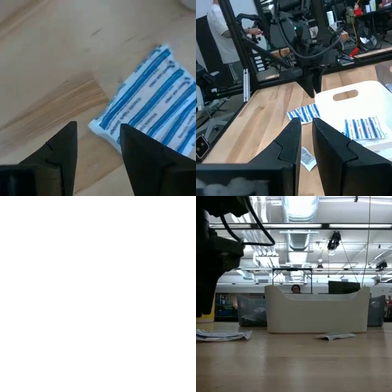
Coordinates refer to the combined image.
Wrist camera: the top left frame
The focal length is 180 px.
**Question:** sideways offset the blue-striped packet at (157, 101) vs gripper
A. 47 millimeters to the left B. 47 millimeters to the right
**Answer:** B

**Question:** How much up or down, in end-effector terms, separates the jaws' aim from the blue-striped packet at (157, 101)?
**Answer:** 7 millimeters up

**Question:** Depth estimate for the blue-striped packet at (157, 101), please.
A. 213 millimeters B. 140 millimeters
**Answer:** B

